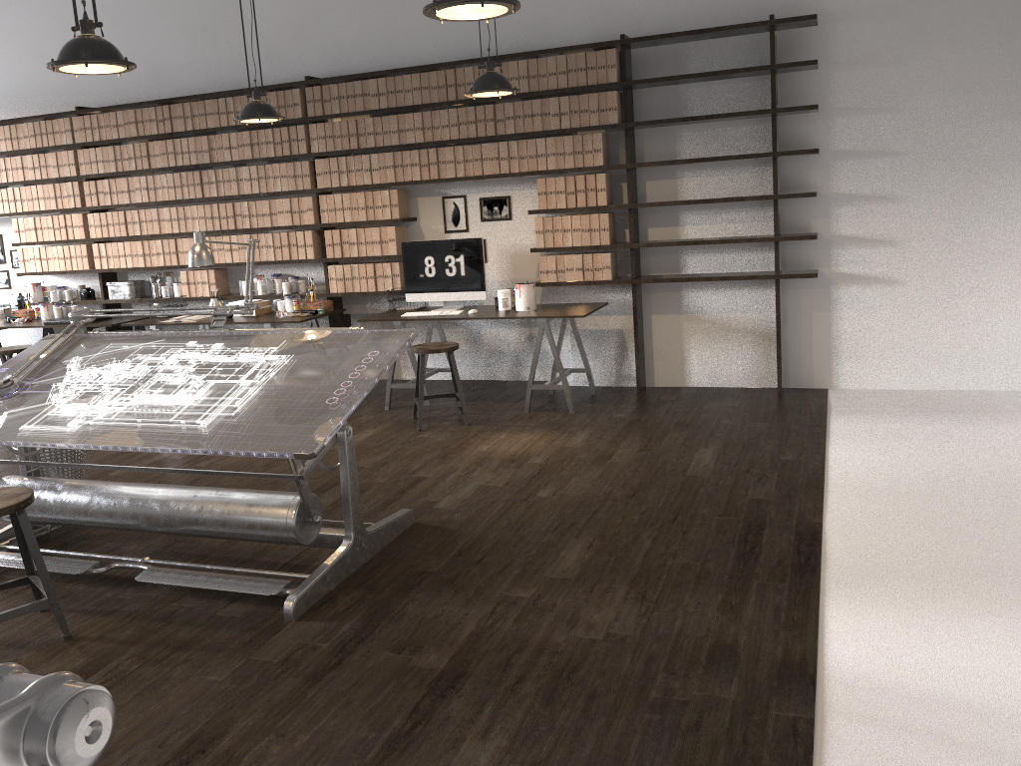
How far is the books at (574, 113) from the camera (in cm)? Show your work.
Edge pixels: (574, 95), (575, 128)
Actual size: about 23.1 cm
Apparent size = sqrt((575 - 574)^2 + (128 - 95)^2) = 33 px
Focal length: about 880 px
Depth = focal length * actual size / apparent size = 880 * 23.1 / 33 = 616.0 cm
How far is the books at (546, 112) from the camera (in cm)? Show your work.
Edge pixels: (545, 98), (547, 130)
Actual size: about 23.1 cm
Apparent size = sqrt((547 - 545)^2 + (130 - 98)^2) = 32 px
Depth = focal length * actual size / apparent size = 880 * 23.1 / 32 = 635.2 cm
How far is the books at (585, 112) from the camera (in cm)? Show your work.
Edge pixels: (584, 94), (585, 127)
Actual size: about 23.0 cm
Apparent size = sqrt((585 - 584)^2 + (127 - 94)^2) = 33 px
Depth = focal length * actual size / apparent size = 880 * 23.0 / 33 = 613.3 cm
